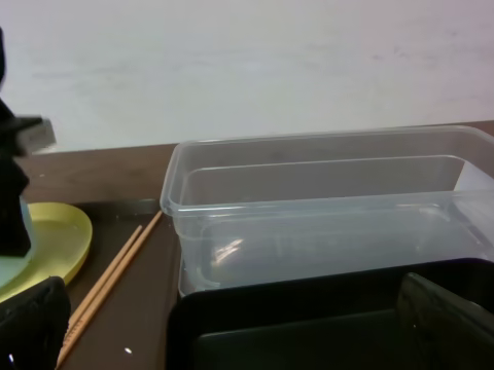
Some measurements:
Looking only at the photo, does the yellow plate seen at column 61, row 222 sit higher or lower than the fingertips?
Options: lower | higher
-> higher
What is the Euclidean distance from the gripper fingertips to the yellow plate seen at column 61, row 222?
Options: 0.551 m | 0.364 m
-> 0.364 m
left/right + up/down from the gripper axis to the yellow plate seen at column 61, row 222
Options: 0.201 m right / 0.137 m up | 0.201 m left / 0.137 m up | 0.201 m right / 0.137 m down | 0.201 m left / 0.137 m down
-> 0.201 m left / 0.137 m down
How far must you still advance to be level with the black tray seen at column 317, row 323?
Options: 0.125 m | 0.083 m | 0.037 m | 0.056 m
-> 0.125 m
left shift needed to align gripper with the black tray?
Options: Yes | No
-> No
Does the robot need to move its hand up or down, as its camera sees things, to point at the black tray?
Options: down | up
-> down
